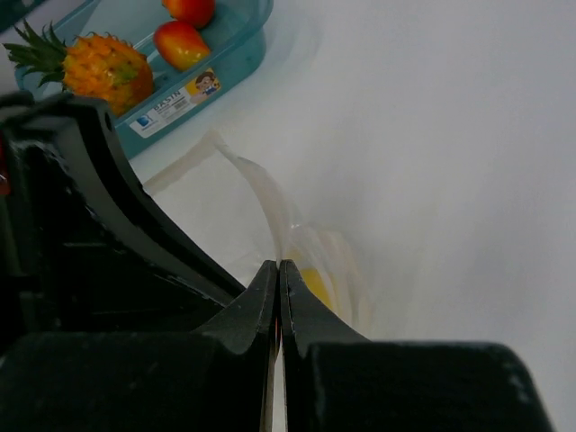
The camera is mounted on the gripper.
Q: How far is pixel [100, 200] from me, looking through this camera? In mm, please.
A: It's 116 millimetres away.
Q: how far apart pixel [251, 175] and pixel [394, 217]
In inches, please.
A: approx 6.9 inches
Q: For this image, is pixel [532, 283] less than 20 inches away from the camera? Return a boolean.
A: true
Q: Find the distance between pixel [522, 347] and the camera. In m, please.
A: Close to 0.306 metres.
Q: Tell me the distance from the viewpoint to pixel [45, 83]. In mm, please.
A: 495 millimetres from the camera.
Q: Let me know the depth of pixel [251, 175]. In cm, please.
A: About 43.1 centimetres from the camera.
